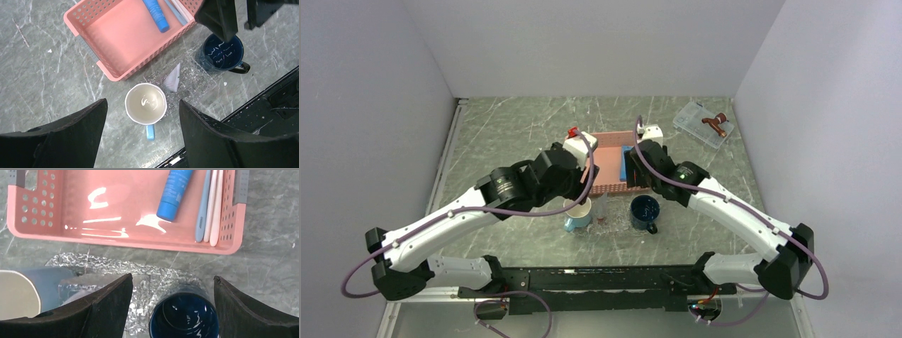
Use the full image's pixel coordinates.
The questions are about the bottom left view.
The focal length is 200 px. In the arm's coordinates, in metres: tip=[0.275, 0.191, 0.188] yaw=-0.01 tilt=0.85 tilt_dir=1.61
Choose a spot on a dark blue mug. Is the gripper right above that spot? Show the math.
Dark blue mug: at (184, 330)
Going straight down, the gripper lands at: (181, 263)
Gap right in the image ≈ 0.005 m
Gap up in the image ≈ -0.106 m
Image right, in the arm's axes = (cos(yaw), sin(yaw)) = (cos(-0.01), sin(-0.01)) = (1.000, -0.010)
Image up, in the arm's axes = (-sin(yaw), cos(yaw)) = (0.010, 1.000)
Move = gap right · image right + gap up · image up = 0.005 · (1.000, -0.010) + (-0.106) · (0.010, 1.000) = (0.004, -0.106) m
Target = tip + move = (0.275, 0.191) + (0.004, -0.106) = (0.279, 0.085) m
Length of the move = √(0.004² + (-0.106)²) = 0.106 m
Lined up (within 0.02 m)? 0.106 ≥ 0.02, so no
